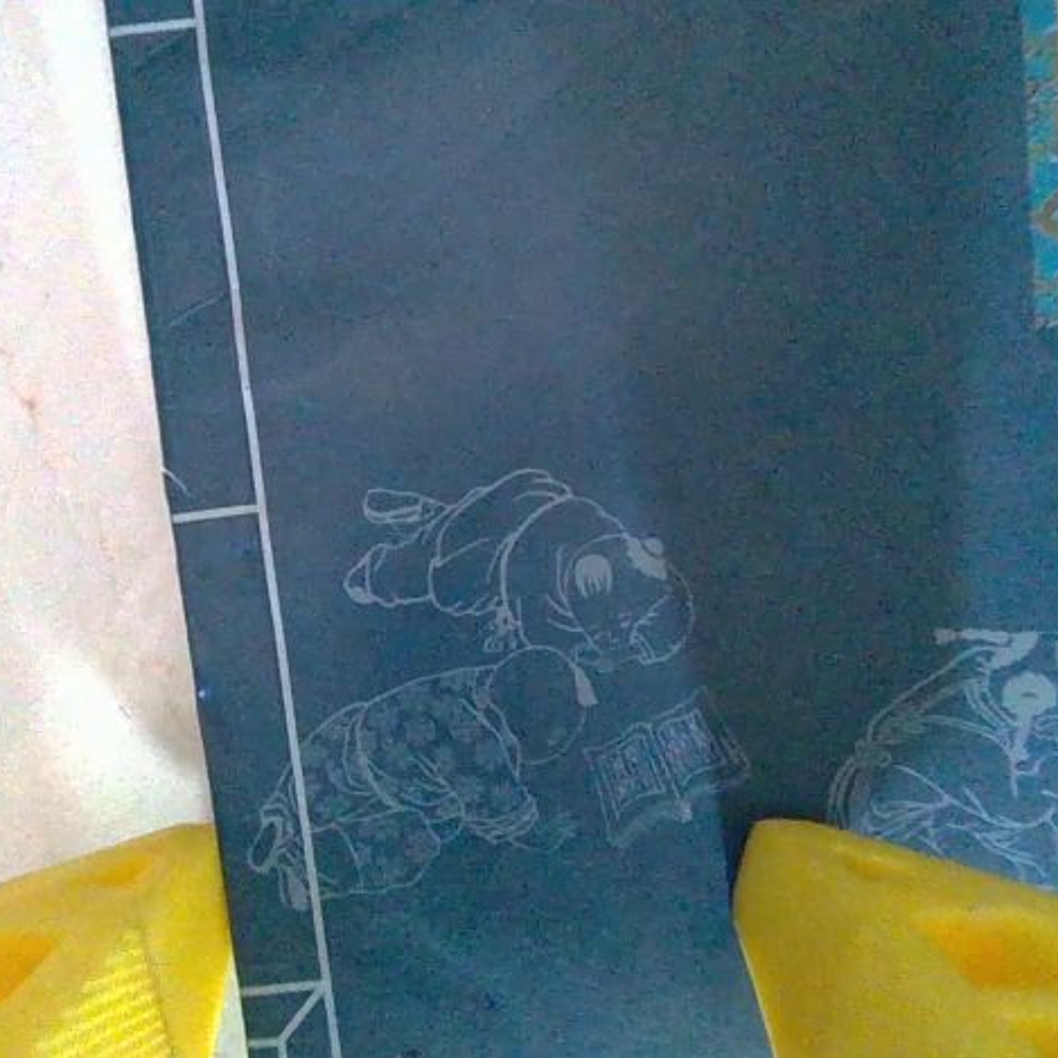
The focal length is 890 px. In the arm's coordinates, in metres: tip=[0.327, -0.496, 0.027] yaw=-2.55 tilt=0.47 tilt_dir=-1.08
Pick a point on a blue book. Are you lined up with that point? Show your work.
Blue book: pixel (612, 452)
Spot straight below the gripper: (492, 870)
Offset right in the image ≈ 0.012 m
Offset up in the image ≈ 0.043 m
Image right, in the arm's axes = (cos(yaw), sin(yaw)) = (cos(-2.55), sin(-2.55)) = (-0.830, -0.558)
Image up, in the arm's axes = (-sin(yaw), cos(yaw)) = (0.558, -0.830)
Move = offset right · image right + offset up · image up = 0.012 · (-0.830, -0.558) + 0.043 · (0.558, -0.830) = (0.014, -0.042) m
Target = tip + move = (0.327, -0.496) + (0.014, -0.042) = (0.341, -0.538) m
Distance to move = √(0.014² + (-0.042)²) = 0.044 m
Lined up (within 0.02 m)? 0.044 ≥ 0.02, so no
